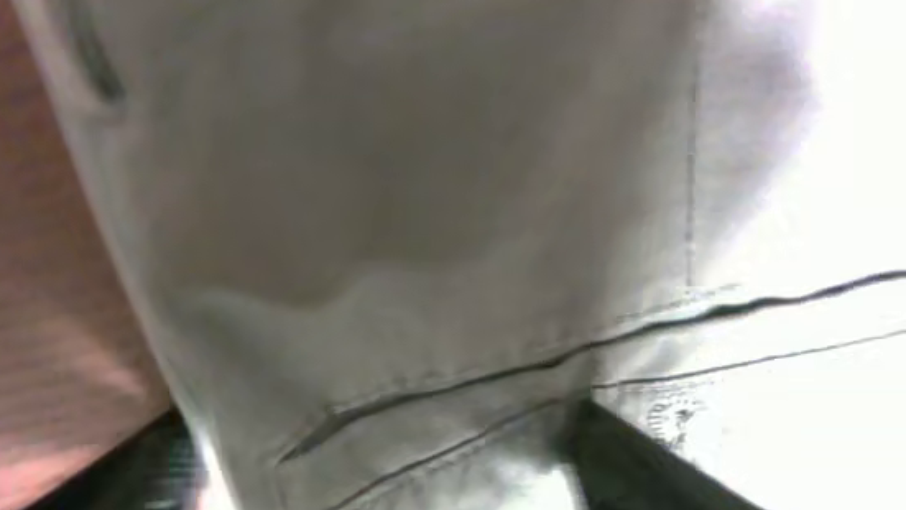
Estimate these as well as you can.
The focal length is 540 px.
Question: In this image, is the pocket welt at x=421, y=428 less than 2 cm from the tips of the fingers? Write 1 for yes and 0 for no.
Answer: 1

